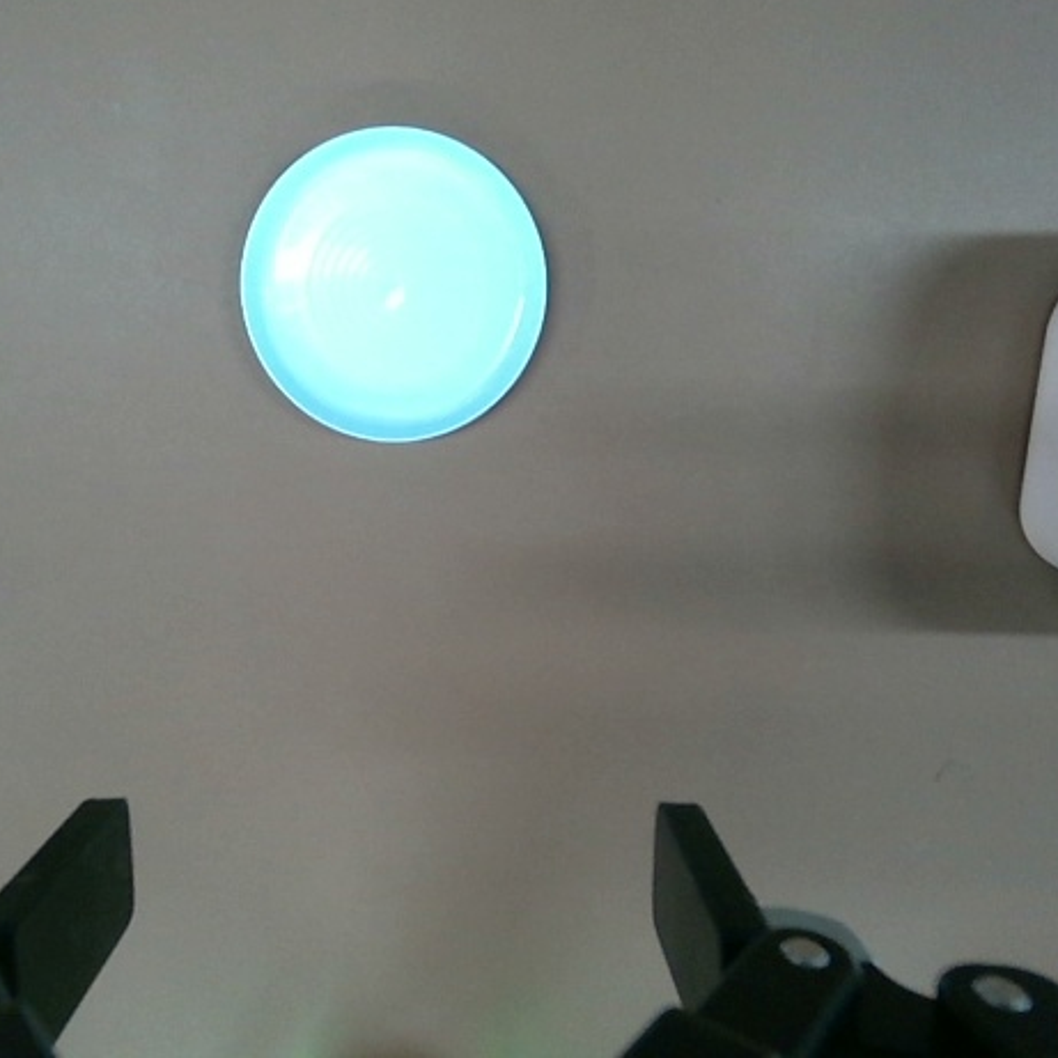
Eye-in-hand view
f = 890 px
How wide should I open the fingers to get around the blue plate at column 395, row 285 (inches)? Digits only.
7.4
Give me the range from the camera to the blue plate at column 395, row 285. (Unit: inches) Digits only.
21.6
